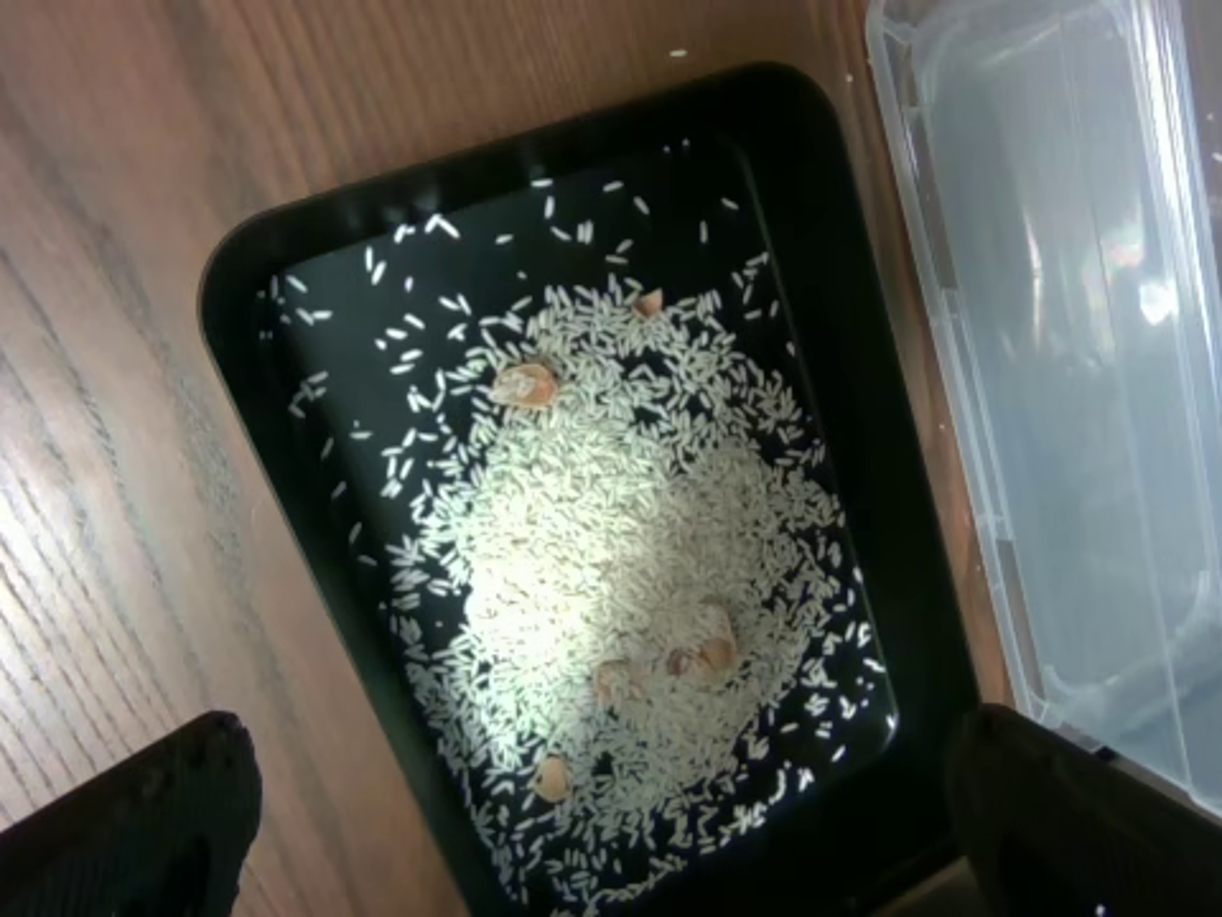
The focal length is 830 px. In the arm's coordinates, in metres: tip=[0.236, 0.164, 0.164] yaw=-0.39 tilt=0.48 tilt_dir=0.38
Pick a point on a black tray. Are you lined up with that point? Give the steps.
Black tray: at (854, 839)
Spot straight below the gripper: (400, 498)
Gap right in the picture ≈ 0.170 m
Gap up in the picture ≈ -0.143 m
Picture right, in the arm's axes = (cos(yaw), sin(yaw)) = (cos(-0.39), sin(-0.39)) = (0.925, -0.380)
Picture up, in the arm's axes = (-sin(yaw), cos(yaw)) = (0.380, 0.925)
Move = gap right · picture right + gap up · picture up = 0.170 · (0.925, -0.380) + (-0.143) · (0.380, 0.925) = (0.103, -0.197) m
Goal = tip + move = (0.236, 0.164) + (0.103, -0.197) = (0.339, -0.033) m
Length of the move = √(0.103² + (-0.197)²) = 0.222 m
Lined up (within 0.02 m)? 0.222 ≥ 0.02, so no
